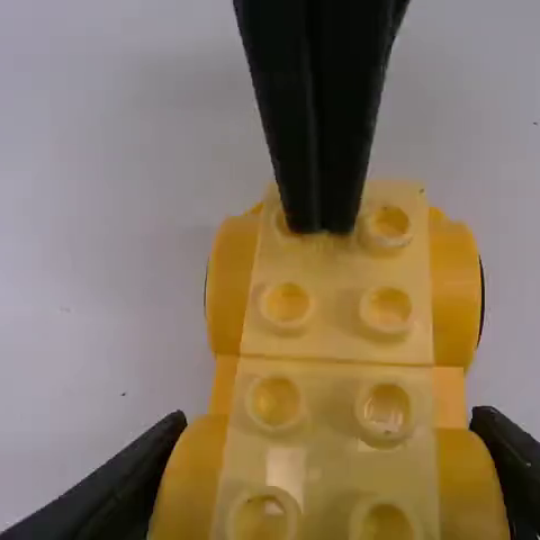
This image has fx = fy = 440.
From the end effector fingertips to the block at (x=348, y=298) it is 0.04 m.
